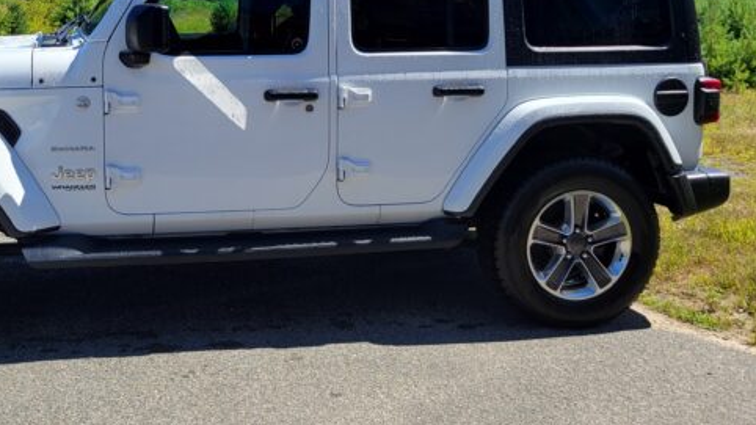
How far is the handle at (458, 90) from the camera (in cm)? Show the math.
Edge pixels: (431, 91), (486, 90)
Physical size ≈ 23.5 cm
Apparent size = √((486 - 431)² + (91 - 90)²) = 55 px
Focal length ≈ 940 px
Distance from the camera = focal length × physical size / apparent size = 940 × 23.5 / 55 = 401.6 cm
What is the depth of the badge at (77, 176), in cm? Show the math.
Edge pixels: (50, 175), (97, 180)
Physical size ≈ 19.6 cm
Apparent size = √((97 - 50)² + (180 - 175)²) = 47 px
Distance from the camera = focal length × physical size / apparent size = 940 × 19.6 / 47 = 392.0 cm
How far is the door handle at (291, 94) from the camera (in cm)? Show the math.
Edge pixels: (263, 95), (319, 95)
Physical size ≈ 23.7 cm
Apparent size = 319 - 263 = 56 px
Distance from the camera = focal length × physical size / apparent size = 940 × 23.7 / 56 = 397.8 cm
